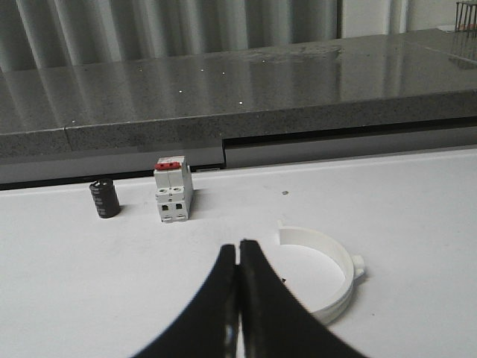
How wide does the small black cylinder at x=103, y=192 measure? 2.9 cm.
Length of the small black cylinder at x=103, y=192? 5.2 cm.
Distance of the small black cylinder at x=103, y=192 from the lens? 47.8 cm.
